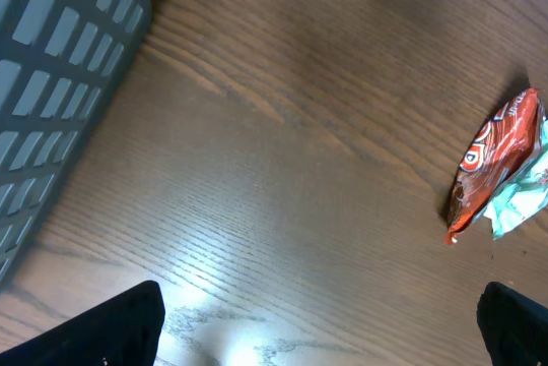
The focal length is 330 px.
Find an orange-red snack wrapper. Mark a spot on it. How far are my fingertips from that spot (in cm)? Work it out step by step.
Where the fingertips would meet: at (316, 300), depth ≈ 9.5 cm
Orange-red snack wrapper: at (505, 143), depth ≈ 31.0 cm
Forward = object depth - fingertip depth = 31.0 - 9.5 = 21.5 cm
Right of the fingertips ≈ 17.7 cm
Down from the fingertips ≈ -7.2 cm
Straight-line distance = sqrt(forward^2 + right^2 + down^2) = sqrt(21.5^2 + 17.7^2 + (-7.2)^2) = 28.8 cm
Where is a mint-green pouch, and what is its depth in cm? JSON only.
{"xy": [524, 194], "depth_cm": 30.1}
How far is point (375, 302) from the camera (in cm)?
33.8
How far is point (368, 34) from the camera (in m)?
0.313
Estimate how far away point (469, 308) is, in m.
0.351
